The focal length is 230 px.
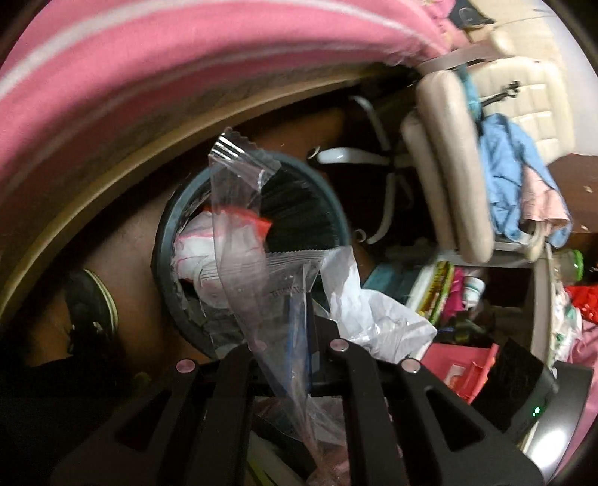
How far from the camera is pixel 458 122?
0.309 meters

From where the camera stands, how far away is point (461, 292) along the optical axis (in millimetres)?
624

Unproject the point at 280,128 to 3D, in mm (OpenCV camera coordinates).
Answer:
(-50, -344, 625)

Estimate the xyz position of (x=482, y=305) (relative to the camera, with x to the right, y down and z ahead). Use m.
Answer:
(0.706, 0.234, 0.642)

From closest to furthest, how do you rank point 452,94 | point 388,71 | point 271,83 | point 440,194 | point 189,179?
point 189,179
point 271,83
point 452,94
point 440,194
point 388,71

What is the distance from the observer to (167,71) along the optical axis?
0.100 meters

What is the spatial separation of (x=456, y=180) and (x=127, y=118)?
1.694 ft

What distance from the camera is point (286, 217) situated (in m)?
0.408

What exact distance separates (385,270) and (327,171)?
0.444 m

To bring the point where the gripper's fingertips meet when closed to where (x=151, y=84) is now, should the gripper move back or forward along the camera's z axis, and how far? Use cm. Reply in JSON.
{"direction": "back", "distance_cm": 3.0}

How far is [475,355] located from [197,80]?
2.450 ft

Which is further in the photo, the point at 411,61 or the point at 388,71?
the point at 388,71

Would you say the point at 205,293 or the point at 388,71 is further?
the point at 388,71

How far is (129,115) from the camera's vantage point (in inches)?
4.53

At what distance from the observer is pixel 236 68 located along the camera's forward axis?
0.516ft

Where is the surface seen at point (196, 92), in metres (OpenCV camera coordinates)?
(-0.091, -0.137, 0.160)

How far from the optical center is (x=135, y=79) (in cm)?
8.4

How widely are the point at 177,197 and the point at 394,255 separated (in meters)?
0.882

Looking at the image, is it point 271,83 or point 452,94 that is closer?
point 271,83

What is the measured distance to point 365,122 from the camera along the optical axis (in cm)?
80.1

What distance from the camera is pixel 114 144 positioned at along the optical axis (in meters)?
0.137

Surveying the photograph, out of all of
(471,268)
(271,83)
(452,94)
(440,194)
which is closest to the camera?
(271,83)

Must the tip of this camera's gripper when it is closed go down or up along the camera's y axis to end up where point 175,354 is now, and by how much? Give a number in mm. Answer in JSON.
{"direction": "down", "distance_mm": 232}

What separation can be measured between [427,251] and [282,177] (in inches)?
28.52

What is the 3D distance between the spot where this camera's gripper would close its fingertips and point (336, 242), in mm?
238

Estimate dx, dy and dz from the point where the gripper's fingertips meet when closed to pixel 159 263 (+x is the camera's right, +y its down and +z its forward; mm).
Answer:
(-128, -17, 56)

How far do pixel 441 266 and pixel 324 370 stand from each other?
801 millimetres
